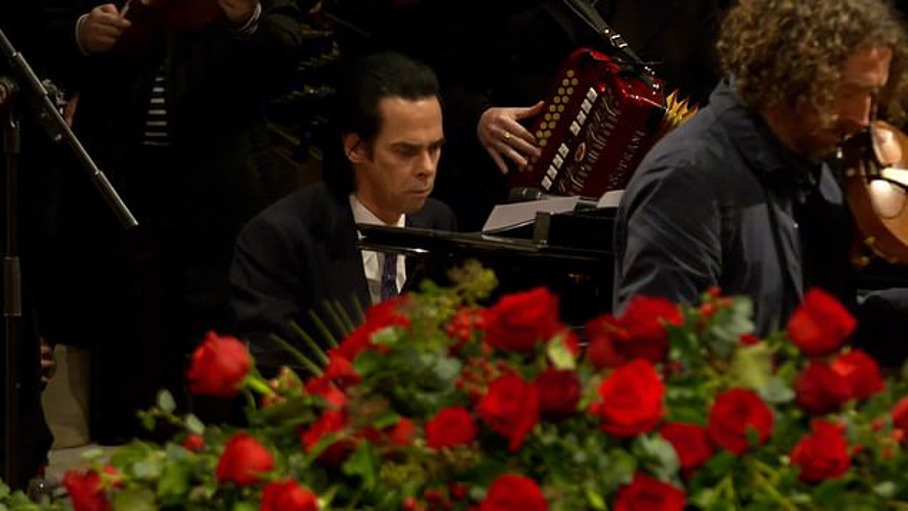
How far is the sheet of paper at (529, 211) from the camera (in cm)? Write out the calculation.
Edges: (486, 221), (579, 200)
Actual span ≈ 19.3 cm
Apparent span = √((579 - 486)² + (221 - 200)²) = 95 px
Focal length ≈ 3700 px
Distance = focal length · actual span / apparent span = 3700 · 19.3 / 95 = 751.7 cm
